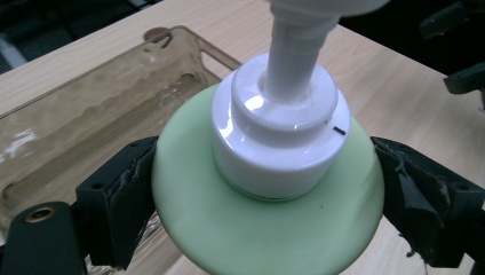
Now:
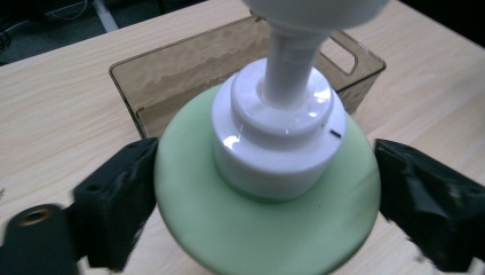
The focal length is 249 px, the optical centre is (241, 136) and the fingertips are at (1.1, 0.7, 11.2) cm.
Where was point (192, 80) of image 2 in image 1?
[74, 136]
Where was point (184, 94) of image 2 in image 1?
[67, 154]
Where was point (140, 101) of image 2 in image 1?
[5, 177]
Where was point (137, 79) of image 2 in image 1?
out of view
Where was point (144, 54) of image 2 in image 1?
out of view
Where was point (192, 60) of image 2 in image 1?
[67, 114]
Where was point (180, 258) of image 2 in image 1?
out of view
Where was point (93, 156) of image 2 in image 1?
out of view
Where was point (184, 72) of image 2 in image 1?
[58, 130]
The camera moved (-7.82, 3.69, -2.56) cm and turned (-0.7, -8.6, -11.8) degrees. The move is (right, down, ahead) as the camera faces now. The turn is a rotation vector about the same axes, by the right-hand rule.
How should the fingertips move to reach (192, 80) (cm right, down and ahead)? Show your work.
Match in image 1: (74, 136)
Lens distortion: small
Corrected for the turn = (74, 136) rotated by (0.7, 8.6, 11.8) degrees = (127, 105)
Disparity in x = 127 − 192 = -65 px
Pixels from centre = 127 − 241 = -114 px
Depth = (focal length × move right − pixels from centre × move ahead) ÷ disparity = (249 × (-7.82) − (-114) × (-2.56)) ÷ (-65) = (-1947.18 − 291.84) ÷ (-65) = -2239.02 ÷ (-65) = 34.4 cm
Right of the camera = (x − centre x) × depth ÷ focal length = (192 − 241) × 34.4 ÷ 249 = -6.8 cm
Down from the camera = (y − centre y) × depth ÷ focal length = (80 − 136) × 34.4 ÷ 249 = -7.7 cm
Offset = (right, down, depth) − fingertips = (-6.8, -7.7, 34.4) − (1.1, 0.7, 11.2) = (-7.9, -8.4, 23.2) cm
Between the fingers? no
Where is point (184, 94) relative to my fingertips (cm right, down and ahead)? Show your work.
Match in image 1: (67, 154)
Lens distortion: small
Corrected for the turn = (67, 154) rotated by (0.7, 8.6, 11.8) degrees = (118, 120)
Disparity in x = 118 − 184 = -66 px
Pixels from centre = 118 − 241 = -123 px
Depth = (focal length × move right − pixels from centre × move ahead) ÷ disparity = (249 × (-7.82) − (-123) × (-2.56)) ÷ (-66) = (-1947.18 − 314.88) ÷ (-66) = -2262.06 ÷ (-66) = 34.3 cm
Right of the camera = (x − centre x) × depth ÷ focal length = (184 − 241) × 34.3 ÷ 249 = -7.9 cm
Down from the camera = (y − centre y) × depth ÷ focal length = (94 − 136) × 34.3 ÷ 249 = -5.8 cm
Offset = (right, down, depth) − fingertips = (-7.9, -5.8, 34.3) − (1.1, 0.7, 11.2) = (-9.0, -6.5, 23.1) cm
Between the fingers? no
